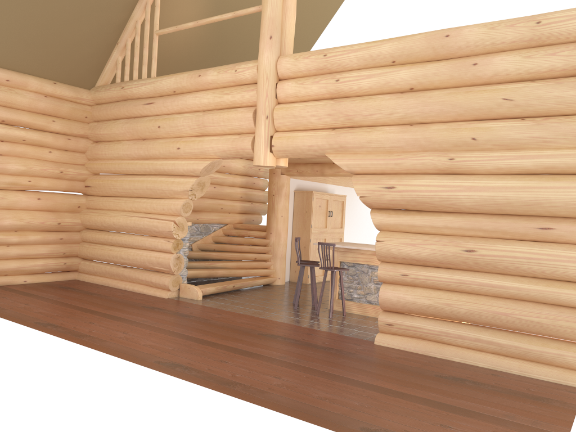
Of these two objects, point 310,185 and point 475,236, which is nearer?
point 475,236

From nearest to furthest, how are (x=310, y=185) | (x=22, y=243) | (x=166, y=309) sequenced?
1. (x=166, y=309)
2. (x=22, y=243)
3. (x=310, y=185)

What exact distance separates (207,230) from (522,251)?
315 inches

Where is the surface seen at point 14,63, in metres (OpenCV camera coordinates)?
(-5.52, -3.08, 10.09)

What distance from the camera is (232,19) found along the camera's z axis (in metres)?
12.7

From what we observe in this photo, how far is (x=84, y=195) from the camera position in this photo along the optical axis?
11.7 meters

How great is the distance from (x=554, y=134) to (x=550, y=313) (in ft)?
7.05

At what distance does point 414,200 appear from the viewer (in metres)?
6.96

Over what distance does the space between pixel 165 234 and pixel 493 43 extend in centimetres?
671

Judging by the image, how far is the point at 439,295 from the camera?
6.77 meters

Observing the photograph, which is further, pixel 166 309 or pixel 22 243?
pixel 22 243

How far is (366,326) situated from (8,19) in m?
8.69

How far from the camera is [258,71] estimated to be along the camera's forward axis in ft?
28.1

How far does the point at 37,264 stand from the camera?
1077 cm

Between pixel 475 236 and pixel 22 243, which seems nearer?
pixel 475 236

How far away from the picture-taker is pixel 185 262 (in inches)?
401

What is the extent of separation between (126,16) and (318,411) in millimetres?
9542

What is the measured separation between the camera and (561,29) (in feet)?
19.9

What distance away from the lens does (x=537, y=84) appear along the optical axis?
618cm

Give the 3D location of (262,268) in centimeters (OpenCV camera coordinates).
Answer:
(-64, 131, 1245)

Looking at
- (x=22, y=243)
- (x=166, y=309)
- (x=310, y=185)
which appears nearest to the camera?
(x=166, y=309)

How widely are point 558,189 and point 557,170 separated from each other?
28cm

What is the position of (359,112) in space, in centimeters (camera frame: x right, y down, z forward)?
(108, -156, 753)
